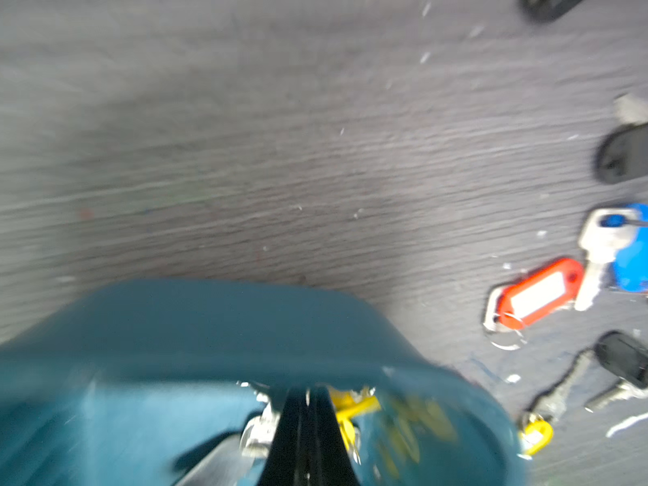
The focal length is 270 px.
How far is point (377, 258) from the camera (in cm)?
12.3
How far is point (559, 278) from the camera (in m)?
0.14
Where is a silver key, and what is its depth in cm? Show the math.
Pixel: (550, 403)
Edge pixels: (541, 416), (592, 360)
Apparent size = sqrt((592 - 541)^2 + (416 - 360)^2) = 76 px
Real size: about 4.3 cm
Distance = focal length * real size / apparent size = 270 * 4.3 / 76 = 15.3 cm
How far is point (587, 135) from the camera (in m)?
0.12
